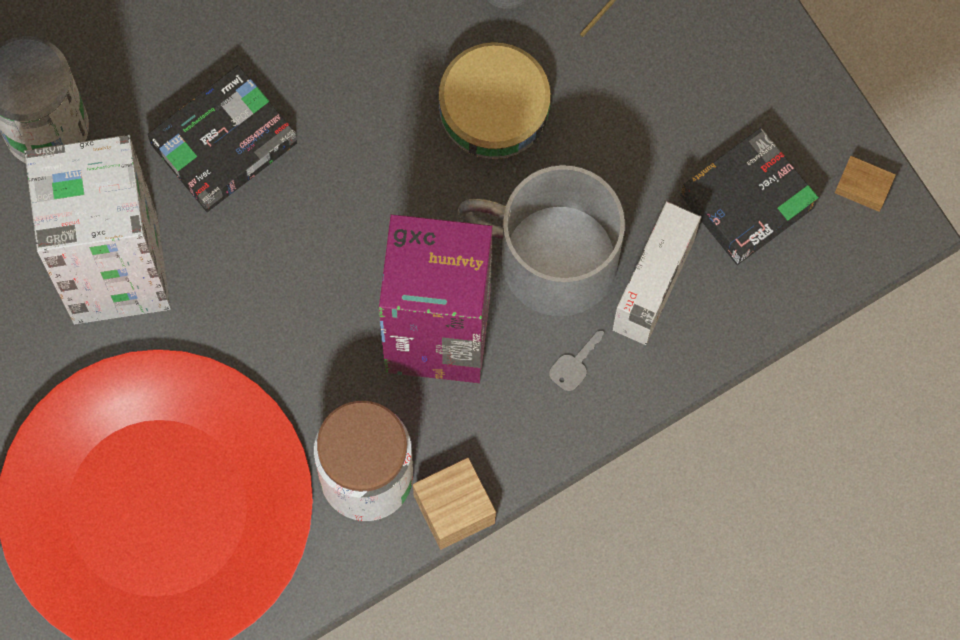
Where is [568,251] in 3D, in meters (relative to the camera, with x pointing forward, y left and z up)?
(2.297, -0.067, 0.052)

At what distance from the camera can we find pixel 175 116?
229.6cm

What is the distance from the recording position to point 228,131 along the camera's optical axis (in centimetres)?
229.3

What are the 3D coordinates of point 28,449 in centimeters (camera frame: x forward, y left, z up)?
(224.2, 33.6, -9.6)

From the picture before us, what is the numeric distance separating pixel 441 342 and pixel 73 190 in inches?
11.19

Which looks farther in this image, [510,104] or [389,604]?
[389,604]

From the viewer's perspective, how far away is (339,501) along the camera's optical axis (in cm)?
219.5

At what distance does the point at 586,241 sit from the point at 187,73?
1.104 feet

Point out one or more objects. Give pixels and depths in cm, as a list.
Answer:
- box (656,273): 222.5 cm
- jar (364,460): 214.1 cm

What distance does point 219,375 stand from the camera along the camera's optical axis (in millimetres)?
2256

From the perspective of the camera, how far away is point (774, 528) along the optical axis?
3.057 meters

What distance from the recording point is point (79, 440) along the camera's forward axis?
225.5 cm

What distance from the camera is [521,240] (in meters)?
2.299

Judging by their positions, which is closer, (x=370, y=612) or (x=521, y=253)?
(x=521, y=253)

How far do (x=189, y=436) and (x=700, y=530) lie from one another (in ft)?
3.014

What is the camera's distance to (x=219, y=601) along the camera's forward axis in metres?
2.222

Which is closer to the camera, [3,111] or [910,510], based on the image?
[3,111]

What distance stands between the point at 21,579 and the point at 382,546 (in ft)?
0.875
